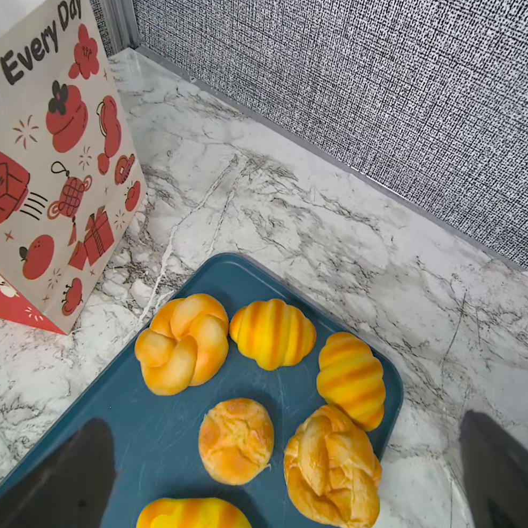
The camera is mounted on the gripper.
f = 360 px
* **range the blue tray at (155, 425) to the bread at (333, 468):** 17 cm.
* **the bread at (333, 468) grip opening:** 9 cm.
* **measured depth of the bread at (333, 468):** 31 cm.
